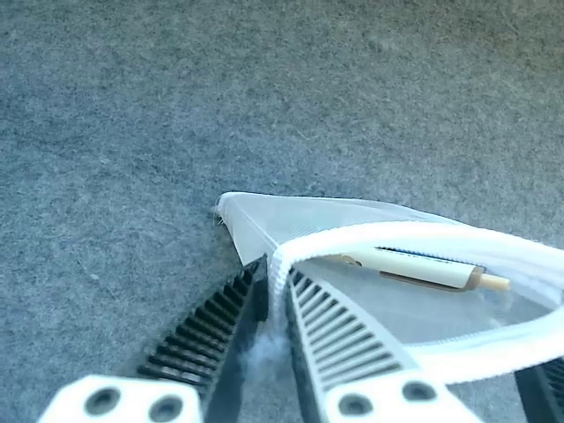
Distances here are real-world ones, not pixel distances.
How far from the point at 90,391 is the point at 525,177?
1.294 feet

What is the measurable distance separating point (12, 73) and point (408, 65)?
0.327 m

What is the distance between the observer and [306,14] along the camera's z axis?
0.356 m

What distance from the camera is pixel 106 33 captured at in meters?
0.319

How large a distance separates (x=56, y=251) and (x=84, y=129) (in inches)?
3.63

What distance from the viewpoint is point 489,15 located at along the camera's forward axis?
39.4 cm

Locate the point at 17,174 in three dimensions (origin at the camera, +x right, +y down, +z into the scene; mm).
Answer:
(-189, -26, 287)

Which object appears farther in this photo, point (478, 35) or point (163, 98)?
point (478, 35)

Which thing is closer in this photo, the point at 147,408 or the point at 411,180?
the point at 147,408

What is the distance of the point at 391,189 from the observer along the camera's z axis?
336 mm

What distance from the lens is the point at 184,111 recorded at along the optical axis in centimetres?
31.9

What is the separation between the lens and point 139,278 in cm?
28.8

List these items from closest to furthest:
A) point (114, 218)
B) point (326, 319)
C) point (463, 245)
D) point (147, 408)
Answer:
1. point (147, 408)
2. point (326, 319)
3. point (463, 245)
4. point (114, 218)

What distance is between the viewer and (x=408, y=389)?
3.00 inches

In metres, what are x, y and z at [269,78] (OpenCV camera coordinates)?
(-0.009, -0.112, 0.337)

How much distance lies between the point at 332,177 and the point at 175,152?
0.127m

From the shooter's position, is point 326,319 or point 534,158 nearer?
point 326,319

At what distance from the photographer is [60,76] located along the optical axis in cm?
30.6

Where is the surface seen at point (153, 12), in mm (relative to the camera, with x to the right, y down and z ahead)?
(-104, -164, 329)

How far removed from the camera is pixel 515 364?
0.367 feet

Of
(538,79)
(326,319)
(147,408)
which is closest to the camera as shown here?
(147,408)

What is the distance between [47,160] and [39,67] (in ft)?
0.245

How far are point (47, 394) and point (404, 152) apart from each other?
0.324 meters
